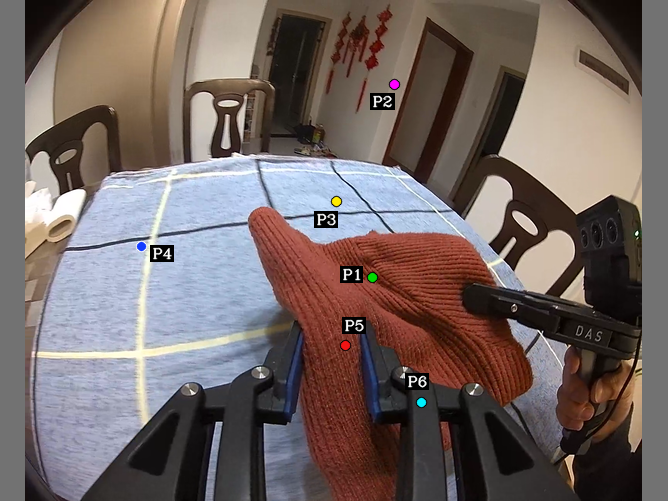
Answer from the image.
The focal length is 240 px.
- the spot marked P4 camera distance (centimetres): 21.9
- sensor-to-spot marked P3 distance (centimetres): 37.6
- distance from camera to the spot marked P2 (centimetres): 171.1
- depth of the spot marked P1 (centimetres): 16.9
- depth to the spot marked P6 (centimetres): 6.3
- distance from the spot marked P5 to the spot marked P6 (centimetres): 5.2
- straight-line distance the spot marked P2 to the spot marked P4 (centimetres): 239.4
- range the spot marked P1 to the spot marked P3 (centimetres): 23.6
